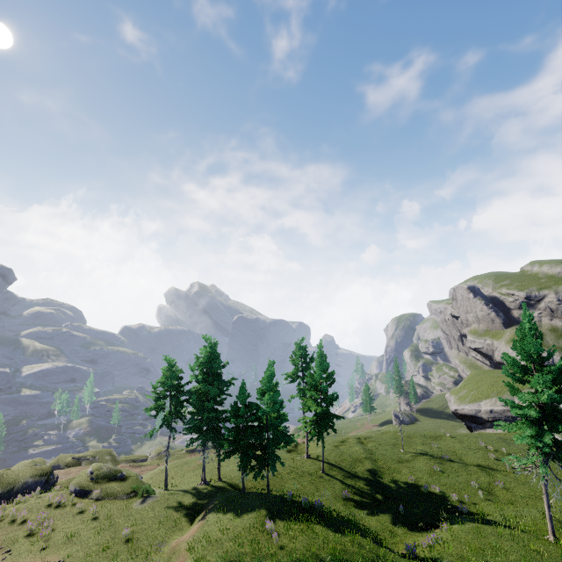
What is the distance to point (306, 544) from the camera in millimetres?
16234

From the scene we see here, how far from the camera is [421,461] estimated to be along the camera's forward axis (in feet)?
105

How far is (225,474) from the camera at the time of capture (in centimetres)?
2931

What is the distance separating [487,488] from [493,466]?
16.2 feet

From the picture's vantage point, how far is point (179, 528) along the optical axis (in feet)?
67.1

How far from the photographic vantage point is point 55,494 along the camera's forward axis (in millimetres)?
24922

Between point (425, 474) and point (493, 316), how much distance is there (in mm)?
50145

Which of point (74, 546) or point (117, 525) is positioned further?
point (117, 525)

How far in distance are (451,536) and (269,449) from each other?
13.3m

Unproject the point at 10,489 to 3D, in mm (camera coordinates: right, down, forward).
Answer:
(-25698, 19784, 26656)

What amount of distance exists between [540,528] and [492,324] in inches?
2173

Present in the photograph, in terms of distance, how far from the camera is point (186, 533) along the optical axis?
18953 millimetres

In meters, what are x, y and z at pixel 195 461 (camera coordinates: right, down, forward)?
(-10.64, 22.42, 34.91)

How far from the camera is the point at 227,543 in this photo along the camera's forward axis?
16656mm

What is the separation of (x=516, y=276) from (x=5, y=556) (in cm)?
9518

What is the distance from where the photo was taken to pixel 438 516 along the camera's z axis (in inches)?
887

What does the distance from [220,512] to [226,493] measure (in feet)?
15.1

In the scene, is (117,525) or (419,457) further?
(419,457)

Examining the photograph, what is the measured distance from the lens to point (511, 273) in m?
74.7

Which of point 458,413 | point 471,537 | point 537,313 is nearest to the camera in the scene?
point 471,537

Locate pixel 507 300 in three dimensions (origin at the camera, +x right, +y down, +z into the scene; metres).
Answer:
(51.70, 4.50, 64.00)

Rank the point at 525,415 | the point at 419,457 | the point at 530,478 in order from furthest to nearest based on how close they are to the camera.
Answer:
the point at 419,457 > the point at 530,478 > the point at 525,415

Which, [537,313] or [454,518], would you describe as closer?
[454,518]
